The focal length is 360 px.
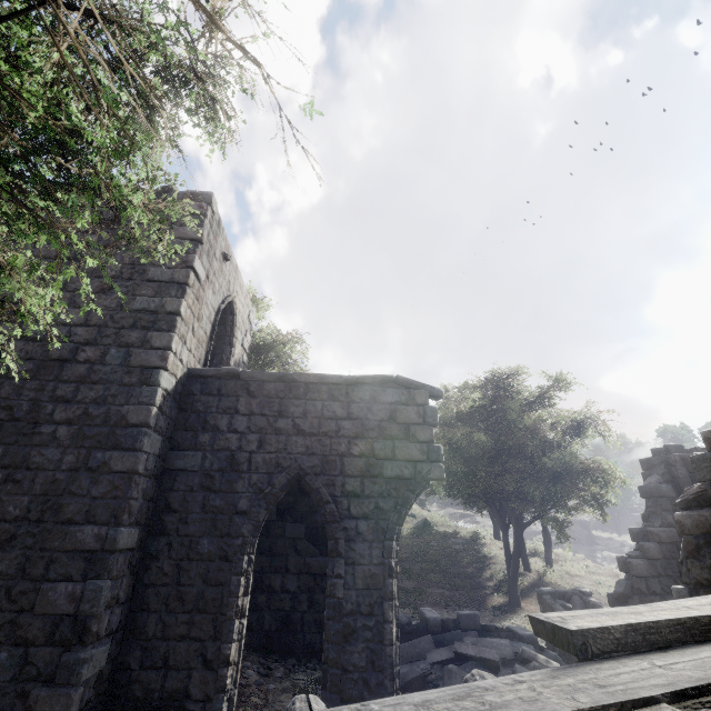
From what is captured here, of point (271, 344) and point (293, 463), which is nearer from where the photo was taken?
point (293, 463)

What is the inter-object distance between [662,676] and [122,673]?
8.06 metres

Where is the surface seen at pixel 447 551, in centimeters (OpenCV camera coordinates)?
(538, 1151, 2088)

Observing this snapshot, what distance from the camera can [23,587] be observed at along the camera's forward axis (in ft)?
18.4

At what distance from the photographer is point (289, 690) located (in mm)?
7242

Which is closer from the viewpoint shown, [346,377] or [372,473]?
[372,473]

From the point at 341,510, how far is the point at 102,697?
4.78 m

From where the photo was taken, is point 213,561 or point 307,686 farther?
point 307,686

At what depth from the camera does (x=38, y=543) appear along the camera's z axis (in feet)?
19.2

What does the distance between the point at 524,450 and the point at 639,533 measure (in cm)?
434

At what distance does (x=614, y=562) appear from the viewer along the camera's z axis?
45594 millimetres

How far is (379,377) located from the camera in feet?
28.5

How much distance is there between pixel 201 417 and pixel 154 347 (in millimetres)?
1825

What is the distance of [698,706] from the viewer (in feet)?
4.91

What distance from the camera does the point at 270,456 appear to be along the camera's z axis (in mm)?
7766

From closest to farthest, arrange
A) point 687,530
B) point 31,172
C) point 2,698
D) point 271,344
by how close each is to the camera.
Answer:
1. point 31,172
2. point 2,698
3. point 687,530
4. point 271,344

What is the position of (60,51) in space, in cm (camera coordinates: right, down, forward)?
(-92, -95, 111)

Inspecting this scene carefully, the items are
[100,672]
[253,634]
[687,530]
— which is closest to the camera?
[100,672]

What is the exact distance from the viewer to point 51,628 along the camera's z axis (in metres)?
5.42

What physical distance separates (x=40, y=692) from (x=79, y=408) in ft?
14.0

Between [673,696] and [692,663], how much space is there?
39 centimetres

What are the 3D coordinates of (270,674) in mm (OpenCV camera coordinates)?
(-1822, 6847, 7621)

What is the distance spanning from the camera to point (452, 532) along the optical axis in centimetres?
2892
